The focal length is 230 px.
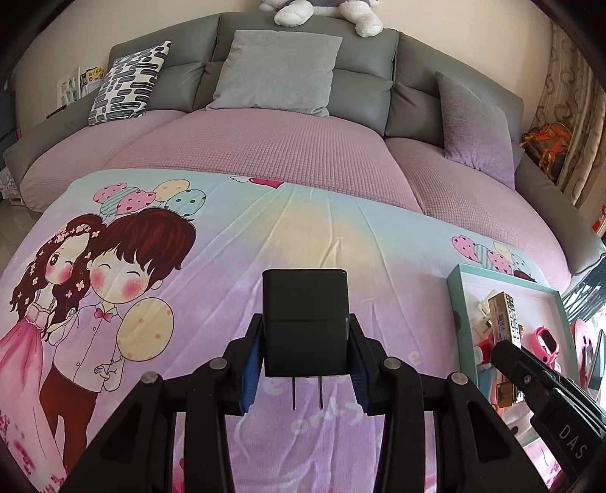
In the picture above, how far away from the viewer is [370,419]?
0.150 m

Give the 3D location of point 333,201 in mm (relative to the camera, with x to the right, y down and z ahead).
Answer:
(45, -86, 325)

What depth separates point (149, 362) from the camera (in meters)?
0.153

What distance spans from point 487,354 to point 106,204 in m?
0.527

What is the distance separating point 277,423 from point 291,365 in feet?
0.297

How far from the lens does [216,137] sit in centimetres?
45.1

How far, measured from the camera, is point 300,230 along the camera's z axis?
0.273m

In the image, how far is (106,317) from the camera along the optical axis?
16.6cm

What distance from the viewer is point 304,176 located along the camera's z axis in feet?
1.270

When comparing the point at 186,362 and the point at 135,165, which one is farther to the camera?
the point at 135,165

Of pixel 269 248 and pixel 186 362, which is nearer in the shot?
pixel 186 362

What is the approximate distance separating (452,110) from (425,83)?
0.202 m

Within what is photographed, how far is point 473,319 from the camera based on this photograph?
0.716 feet

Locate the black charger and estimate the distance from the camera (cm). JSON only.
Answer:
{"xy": [305, 322], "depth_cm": 10.0}

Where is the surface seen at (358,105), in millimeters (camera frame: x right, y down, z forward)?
(208, -572, 698)

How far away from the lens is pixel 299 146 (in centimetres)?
44.7

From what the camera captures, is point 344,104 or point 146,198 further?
point 344,104

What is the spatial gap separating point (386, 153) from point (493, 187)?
16.42 inches
